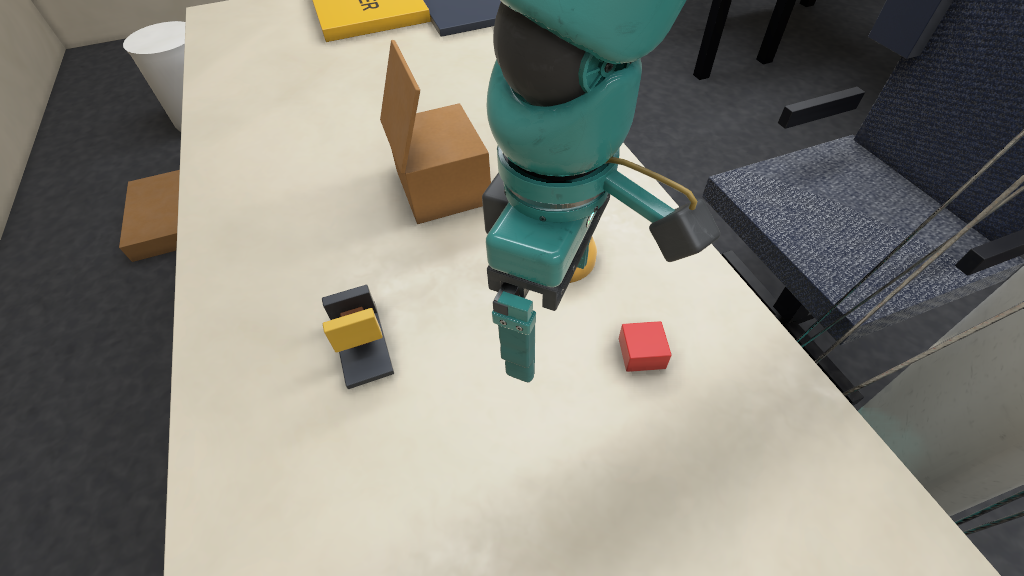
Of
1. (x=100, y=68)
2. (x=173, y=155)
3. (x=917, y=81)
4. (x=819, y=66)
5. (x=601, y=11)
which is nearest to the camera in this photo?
(x=601, y=11)

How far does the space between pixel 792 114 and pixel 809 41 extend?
2047 mm

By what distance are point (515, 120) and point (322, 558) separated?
0.586 metres

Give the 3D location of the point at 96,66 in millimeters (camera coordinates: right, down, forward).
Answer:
(-2322, -1238, 2871)

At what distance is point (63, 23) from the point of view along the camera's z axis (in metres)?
2.917

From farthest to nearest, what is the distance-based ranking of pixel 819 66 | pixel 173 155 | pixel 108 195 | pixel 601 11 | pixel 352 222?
pixel 819 66, pixel 173 155, pixel 108 195, pixel 352 222, pixel 601 11

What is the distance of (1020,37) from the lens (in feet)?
3.381

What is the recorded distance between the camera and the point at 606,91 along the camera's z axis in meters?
0.229

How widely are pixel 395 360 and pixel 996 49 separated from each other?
1367 mm

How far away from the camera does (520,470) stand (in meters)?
0.670

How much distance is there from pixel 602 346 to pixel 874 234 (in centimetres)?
86.5

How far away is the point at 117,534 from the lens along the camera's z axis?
1331mm

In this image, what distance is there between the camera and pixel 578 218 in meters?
0.296

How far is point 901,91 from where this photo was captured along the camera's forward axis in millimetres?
1279

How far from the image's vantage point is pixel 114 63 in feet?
9.473

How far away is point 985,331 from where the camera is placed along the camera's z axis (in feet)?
2.538

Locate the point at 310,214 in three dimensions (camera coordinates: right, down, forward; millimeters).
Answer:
(-386, -141, 985)

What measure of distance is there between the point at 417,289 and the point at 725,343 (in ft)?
1.632

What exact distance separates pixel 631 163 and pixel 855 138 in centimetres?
151.2

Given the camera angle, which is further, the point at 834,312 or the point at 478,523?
the point at 834,312

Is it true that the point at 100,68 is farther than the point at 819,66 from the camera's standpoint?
Yes

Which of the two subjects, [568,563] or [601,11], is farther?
[568,563]

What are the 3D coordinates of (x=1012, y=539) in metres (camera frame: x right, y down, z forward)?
(1.238, 0.622, 1.270)
